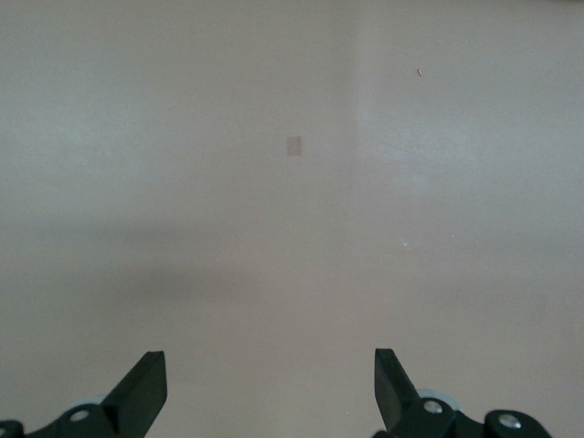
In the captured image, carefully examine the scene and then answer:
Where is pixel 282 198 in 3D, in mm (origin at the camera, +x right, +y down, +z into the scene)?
(-20, -40, 575)

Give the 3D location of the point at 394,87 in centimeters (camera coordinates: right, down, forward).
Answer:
(15.8, -21.5, 55.7)

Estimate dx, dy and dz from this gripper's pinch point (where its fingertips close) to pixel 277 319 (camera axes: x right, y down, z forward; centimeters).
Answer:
(-1.9, 10.3, 43.8)

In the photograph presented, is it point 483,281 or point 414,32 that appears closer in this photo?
point 414,32

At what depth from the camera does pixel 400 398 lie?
115 millimetres

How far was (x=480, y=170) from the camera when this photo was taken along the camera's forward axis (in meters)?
0.58

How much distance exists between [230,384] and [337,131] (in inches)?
18.39

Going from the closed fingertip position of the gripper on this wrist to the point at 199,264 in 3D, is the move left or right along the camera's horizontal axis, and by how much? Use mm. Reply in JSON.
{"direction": "left", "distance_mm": 148}

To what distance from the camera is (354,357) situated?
0.61 meters

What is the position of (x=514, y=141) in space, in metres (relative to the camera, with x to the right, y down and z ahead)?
(0.358, -0.132, 0.572)

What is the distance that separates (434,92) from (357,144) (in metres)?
0.15

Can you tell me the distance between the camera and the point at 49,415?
0.61 m

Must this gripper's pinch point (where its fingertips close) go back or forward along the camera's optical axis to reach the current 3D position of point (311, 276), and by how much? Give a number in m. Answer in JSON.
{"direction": "forward", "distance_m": 0.429}

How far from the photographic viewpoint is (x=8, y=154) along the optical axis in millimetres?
556

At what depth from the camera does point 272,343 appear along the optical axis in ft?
1.99

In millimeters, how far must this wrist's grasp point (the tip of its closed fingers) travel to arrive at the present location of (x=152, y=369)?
53

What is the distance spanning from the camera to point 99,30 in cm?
53.5

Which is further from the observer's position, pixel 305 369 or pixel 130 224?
pixel 305 369

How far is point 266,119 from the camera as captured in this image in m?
0.56

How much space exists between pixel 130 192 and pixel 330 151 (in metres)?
0.33

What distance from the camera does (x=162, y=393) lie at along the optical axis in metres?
0.15

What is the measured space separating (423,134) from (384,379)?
0.51 meters

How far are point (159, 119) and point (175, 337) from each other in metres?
0.36

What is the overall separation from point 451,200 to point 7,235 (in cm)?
72.9

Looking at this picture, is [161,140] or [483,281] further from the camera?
[483,281]
